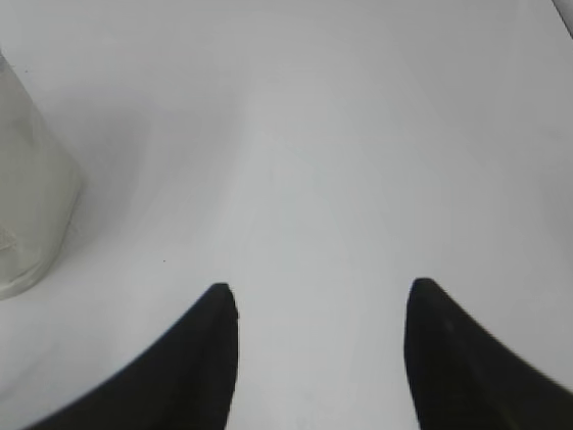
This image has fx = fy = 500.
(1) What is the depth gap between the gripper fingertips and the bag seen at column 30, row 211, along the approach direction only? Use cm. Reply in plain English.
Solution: The fingertips would come level with the bag seen at column 30, row 211 after a forward move of 23.4 cm.
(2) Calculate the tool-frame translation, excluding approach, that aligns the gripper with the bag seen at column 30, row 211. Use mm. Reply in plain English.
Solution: In the gripper's own frame, pointing the fingers straight at the bag seen at column 30, row 211 calls for a shift of 204 mm to the left and 71 mm down.
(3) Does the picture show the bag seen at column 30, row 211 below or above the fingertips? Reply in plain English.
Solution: The bag seen at column 30, row 211 appears above the fingertips in the picture.
